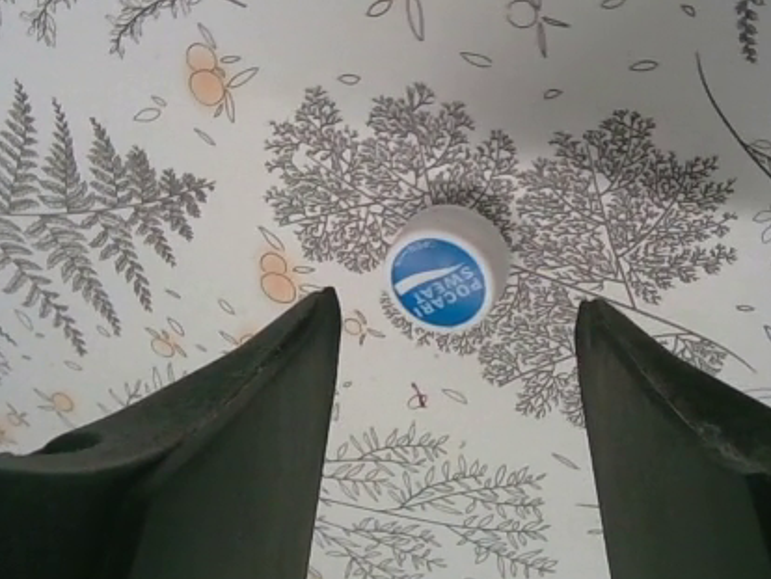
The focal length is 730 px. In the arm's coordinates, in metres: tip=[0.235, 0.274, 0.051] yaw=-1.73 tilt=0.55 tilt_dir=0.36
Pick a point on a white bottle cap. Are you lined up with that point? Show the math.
White bottle cap: pixel (447, 257)
Where the gripper would land: (497, 247)
Error right in the image: about -0.012 m
Error up in the image: about -0.003 m
Image right, in the arm's axes = (cos(yaw), sin(yaw)) = (cos(-1.73), sin(-1.73)) = (-0.159, -0.987)
Image up, in the arm's axes = (-sin(yaw), cos(yaw)) = (0.987, -0.159)
Move = error right * image right + error up * image up = -0.012 * (-0.159, -0.987) + (-0.003) * (0.987, -0.159) = (-0.001, 0.012) m
Goal = tip + move = (0.235, 0.274) + (-0.001, 0.012) = (0.234, 0.286) m
Distance to move = sqrt((-0.001)^2 + 0.012^2) = 0.012 m
Lined up (within 0.02 m)? 0.012 < 0.02, so yes
